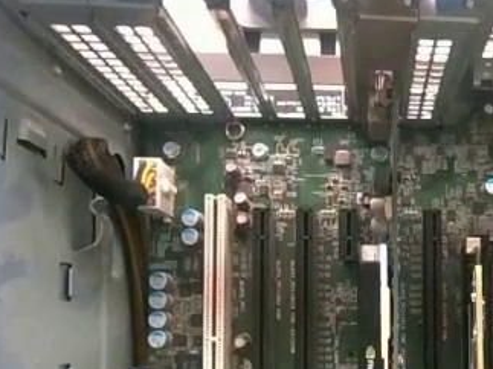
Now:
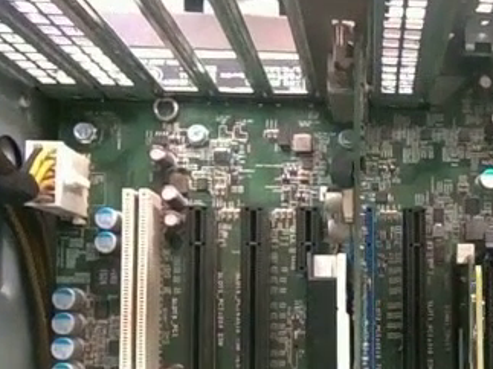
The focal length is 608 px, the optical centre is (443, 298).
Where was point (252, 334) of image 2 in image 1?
[305, 309]
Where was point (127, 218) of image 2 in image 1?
[208, 218]
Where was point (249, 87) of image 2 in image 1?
[301, 113]
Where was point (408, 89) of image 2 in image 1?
[428, 116]
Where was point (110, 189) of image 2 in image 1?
[191, 195]
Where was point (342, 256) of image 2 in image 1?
[383, 246]
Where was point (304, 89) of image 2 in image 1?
[344, 114]
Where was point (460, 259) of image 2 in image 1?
[468, 250]
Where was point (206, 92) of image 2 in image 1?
[267, 117]
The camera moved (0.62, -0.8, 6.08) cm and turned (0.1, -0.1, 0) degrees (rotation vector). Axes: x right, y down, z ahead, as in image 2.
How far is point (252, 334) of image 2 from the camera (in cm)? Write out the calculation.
In image 1: (305, 309)
Lens distortion: small
Corrected for the turn = (305, 309) rotated by (-0.1, 0.1, 0) degrees = (306, 310)
Parallax in x = 306 - 252 = 54 px
Pixels from centre = 306 - 443 = -137 px
Depth = (focal length × move right - pixels from centre × move ahead) / parallax = (608 × 0.62 - (-137) × 6.08) / 54 = (376.96 - (-832.96)) / 54 = 1209.92 / 54 = 22.4 cm
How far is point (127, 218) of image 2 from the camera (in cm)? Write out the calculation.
In image 1: (208, 218)
Lens distortion: small
Corrected for the turn = (208, 218) rotated by (-0.1, 0.1, 0) degrees = (209, 219)
Parallax in x = 209 - 127 = 82 px
Pixels from centre = 209 - 443 = -234 px
Depth = (focal length × move right - pixels from centre × move ahead) / parallax = (608 × 0.62 - (-234) × 6.08) / 82 = (376.96 - (-1422.72)) / 82 = 1799.68 / 82 = 21.9 cm
